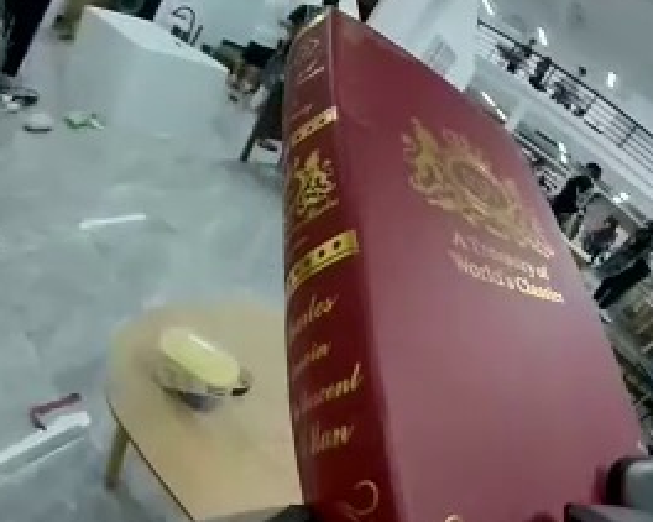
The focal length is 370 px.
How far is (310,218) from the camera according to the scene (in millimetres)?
107

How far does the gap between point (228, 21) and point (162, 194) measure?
3670mm

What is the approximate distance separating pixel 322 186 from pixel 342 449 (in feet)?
0.232

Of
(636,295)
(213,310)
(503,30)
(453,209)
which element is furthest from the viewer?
(503,30)

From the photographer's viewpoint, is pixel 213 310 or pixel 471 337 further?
pixel 213 310

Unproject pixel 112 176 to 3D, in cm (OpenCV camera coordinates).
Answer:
(-117.3, -47.5, 205.2)

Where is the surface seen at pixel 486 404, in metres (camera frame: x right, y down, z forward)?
(0.040, 0.037, 0.085)

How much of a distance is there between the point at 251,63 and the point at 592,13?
3801 millimetres

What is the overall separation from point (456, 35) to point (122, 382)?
555.2 cm

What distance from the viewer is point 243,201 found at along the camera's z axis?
2486 millimetres

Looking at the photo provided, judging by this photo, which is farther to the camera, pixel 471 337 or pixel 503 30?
pixel 503 30

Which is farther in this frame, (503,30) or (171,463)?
(503,30)

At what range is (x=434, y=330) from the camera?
91 mm

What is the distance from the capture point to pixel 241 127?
3.824 meters

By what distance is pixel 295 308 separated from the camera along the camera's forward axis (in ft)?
0.326

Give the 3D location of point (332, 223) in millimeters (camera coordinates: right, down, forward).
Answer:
(2, -10, 103)

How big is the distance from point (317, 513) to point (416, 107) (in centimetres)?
13.7

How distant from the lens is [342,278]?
0.094m

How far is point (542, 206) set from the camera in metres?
0.144

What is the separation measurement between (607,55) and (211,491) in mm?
4839

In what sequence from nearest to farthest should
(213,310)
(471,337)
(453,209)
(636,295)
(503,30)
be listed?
(471,337), (453,209), (213,310), (636,295), (503,30)

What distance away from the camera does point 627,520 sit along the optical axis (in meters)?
0.047

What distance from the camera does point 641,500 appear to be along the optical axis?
8.3cm
